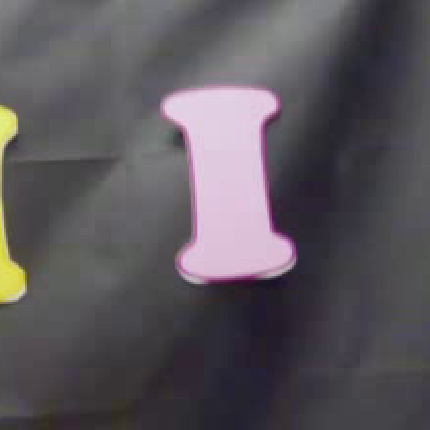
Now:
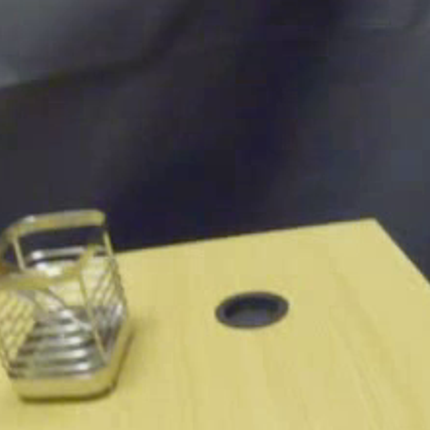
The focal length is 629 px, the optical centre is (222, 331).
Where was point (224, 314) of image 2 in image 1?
out of view
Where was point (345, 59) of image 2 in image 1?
[291, 403]
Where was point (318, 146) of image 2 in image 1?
out of view
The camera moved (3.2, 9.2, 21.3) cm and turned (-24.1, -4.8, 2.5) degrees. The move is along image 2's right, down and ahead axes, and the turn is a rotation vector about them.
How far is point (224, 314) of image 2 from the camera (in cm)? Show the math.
In image 1: out of view, so can't triangulate
Estimated depth ≈ 48.3 cm
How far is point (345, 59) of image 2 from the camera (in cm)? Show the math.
In image 1: (291, 403)
Lens distortion: too large to triangulate
Estimated depth ≈ 63.7 cm
